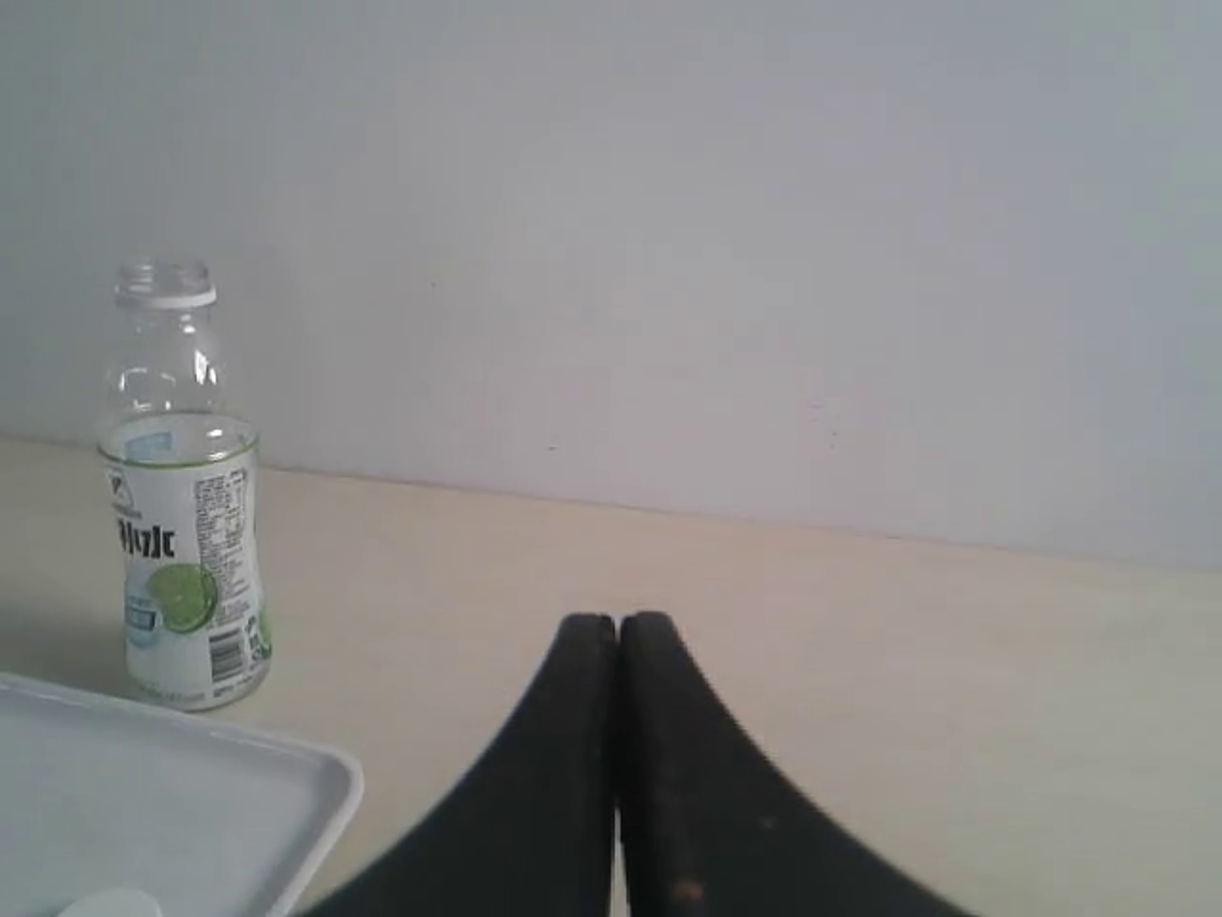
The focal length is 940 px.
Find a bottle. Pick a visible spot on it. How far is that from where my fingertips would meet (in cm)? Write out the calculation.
Where the fingertips would meet: at (620, 685), depth ≈ 12.0 cm
Bottle: at (182, 497), depth ≈ 43.6 cm
Forward = object depth - fingertip depth = 43.6 - 12.0 = 31.6 cm
Right of the fingertips ≈ -19.7 cm
Down from the fingertips ≈ 0.2 cm
Straight-line distance = √(forward² + right² + down²) = √(31.6² + (-19.7)² + 0.2²) = 37.2 cm
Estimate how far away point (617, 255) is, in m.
0.654
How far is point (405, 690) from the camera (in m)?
0.507
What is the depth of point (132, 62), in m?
0.650
